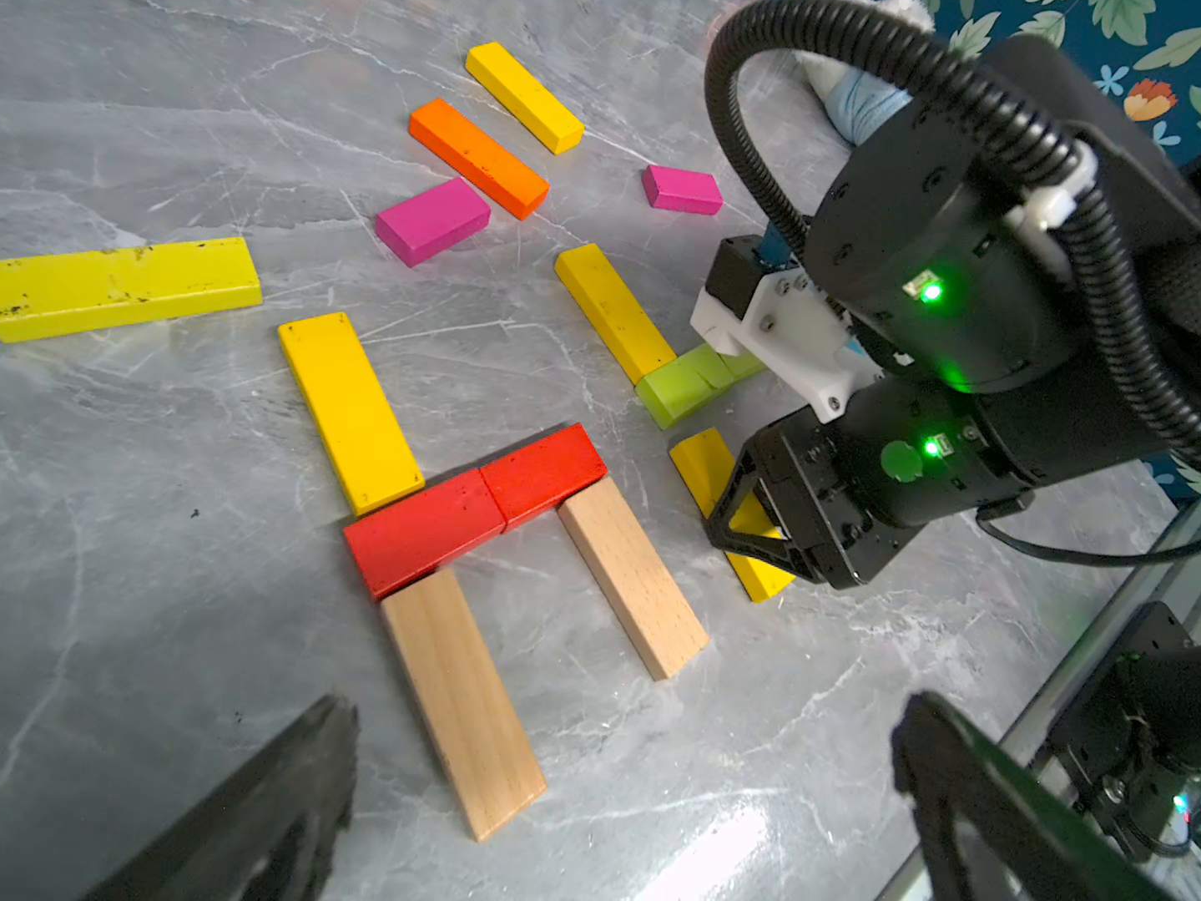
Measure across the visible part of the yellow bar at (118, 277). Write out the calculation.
Real size ≈ 3.1 cm
Endpoints: (116, 250), (123, 325)
Apparent size = √((123 − 116)² + (325 − 250)²) = 75 px
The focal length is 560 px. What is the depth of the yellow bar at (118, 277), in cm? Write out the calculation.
Distance from the camera = focal length × real size / apparent size = 560 × 3.1 / 75 = 23.1 cm
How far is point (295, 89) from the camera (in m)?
0.34
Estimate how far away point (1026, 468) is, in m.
0.18
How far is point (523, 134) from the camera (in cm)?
40.5
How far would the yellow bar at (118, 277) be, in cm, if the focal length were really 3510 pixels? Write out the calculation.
Distance from the camera = focal length × real size / apparent size = 3510 × 3.1 / 75 = 145.1 cm
